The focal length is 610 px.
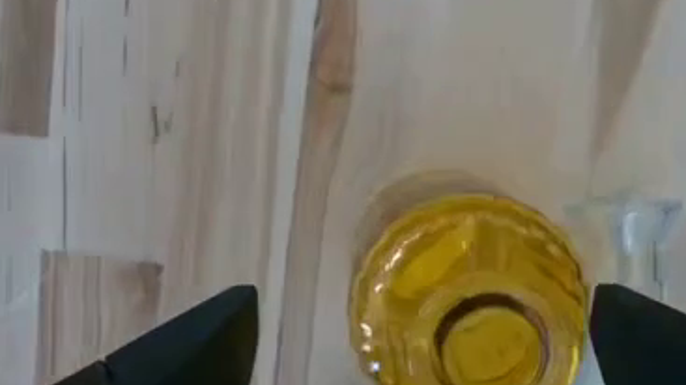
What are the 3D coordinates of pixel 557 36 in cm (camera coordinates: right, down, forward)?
(7.6, -5.5, 21.0)

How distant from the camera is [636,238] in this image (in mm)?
218

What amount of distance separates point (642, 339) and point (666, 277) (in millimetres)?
155

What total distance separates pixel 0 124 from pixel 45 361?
0.289 ft

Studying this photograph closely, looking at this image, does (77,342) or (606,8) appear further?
(77,342)

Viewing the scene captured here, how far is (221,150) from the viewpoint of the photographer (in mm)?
218

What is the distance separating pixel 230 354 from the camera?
93 mm

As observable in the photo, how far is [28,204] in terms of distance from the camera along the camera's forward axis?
0.22 m

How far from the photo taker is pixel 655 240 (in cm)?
21.8

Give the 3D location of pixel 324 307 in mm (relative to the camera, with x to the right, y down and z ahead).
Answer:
(-7, 43, 224)

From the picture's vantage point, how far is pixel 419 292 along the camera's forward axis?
5.40 inches

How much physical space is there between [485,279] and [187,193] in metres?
0.12

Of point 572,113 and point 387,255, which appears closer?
point 387,255

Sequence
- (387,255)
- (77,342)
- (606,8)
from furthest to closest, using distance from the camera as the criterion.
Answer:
(77,342) > (606,8) > (387,255)

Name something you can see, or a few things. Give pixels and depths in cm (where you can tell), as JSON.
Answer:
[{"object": "amber vase", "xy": [471, 316], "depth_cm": 13.3}, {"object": "clear vase", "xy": [627, 232]}]

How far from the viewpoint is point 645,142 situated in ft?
0.70

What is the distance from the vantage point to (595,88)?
8.34 inches

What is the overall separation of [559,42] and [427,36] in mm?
47
